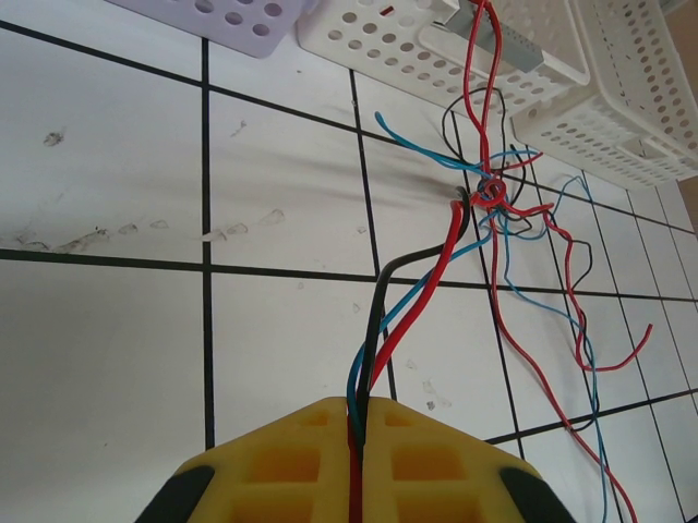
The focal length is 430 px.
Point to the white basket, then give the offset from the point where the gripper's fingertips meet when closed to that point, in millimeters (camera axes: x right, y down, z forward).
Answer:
[436,44], offset (54, -170, 171)

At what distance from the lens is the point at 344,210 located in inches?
9.95

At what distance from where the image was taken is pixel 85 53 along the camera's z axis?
19.4 cm

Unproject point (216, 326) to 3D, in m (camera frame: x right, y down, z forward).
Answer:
(-0.058, 0.028, 0.191)

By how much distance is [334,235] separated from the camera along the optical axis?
0.244 metres

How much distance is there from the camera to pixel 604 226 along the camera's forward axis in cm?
44.8

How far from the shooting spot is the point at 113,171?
0.610 ft

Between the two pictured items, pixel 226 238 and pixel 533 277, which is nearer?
pixel 226 238

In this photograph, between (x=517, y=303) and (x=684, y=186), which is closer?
(x=517, y=303)

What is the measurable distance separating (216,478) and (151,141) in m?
0.179

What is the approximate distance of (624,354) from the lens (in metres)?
0.391

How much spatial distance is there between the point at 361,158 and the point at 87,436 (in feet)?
0.670

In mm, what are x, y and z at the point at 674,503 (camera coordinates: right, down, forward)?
(277, 203, 362)

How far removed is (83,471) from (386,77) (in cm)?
28.1

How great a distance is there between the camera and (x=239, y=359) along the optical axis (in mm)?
193

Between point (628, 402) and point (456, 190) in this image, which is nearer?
point (456, 190)

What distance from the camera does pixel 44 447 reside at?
146mm

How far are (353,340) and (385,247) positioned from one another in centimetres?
6.3
